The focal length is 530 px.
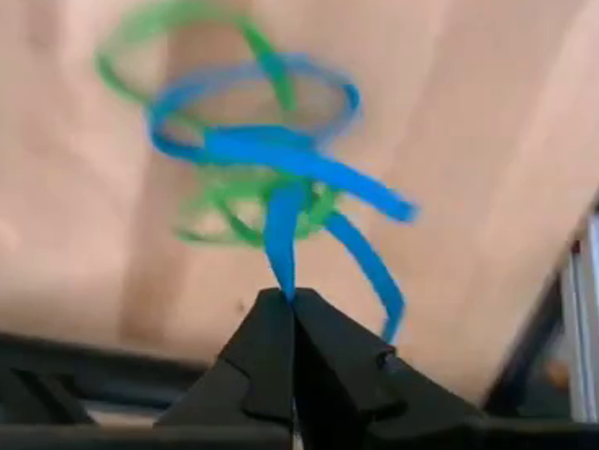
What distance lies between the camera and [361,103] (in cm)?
19.7

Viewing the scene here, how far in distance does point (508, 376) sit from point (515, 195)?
0.314 feet

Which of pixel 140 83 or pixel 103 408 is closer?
pixel 140 83

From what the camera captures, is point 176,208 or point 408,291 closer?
point 176,208

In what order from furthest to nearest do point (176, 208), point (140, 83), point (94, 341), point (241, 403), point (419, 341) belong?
point (419, 341) > point (94, 341) > point (176, 208) > point (140, 83) > point (241, 403)

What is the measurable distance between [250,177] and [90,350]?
0.110m

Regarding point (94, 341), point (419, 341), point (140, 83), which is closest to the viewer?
point (140, 83)

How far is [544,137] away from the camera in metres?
0.215

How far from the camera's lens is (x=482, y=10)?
0.190 metres

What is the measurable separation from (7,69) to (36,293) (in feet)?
0.309

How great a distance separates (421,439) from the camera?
48 mm

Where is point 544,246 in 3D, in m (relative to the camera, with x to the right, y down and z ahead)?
(0.104, 0.009, 0.239)

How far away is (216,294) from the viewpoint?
22.7cm

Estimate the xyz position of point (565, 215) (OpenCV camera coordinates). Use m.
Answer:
(0.110, -0.004, 0.233)

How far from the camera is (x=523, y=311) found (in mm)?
254

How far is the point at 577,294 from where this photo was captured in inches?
9.19

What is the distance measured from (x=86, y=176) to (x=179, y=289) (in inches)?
2.46

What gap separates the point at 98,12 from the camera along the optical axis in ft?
0.555

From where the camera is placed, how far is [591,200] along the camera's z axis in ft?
0.760

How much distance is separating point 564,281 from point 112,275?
19.4 cm

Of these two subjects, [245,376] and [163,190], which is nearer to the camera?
[245,376]

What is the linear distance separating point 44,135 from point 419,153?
142 millimetres

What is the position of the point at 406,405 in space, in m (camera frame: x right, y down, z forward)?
(0.012, 0.021, 0.062)
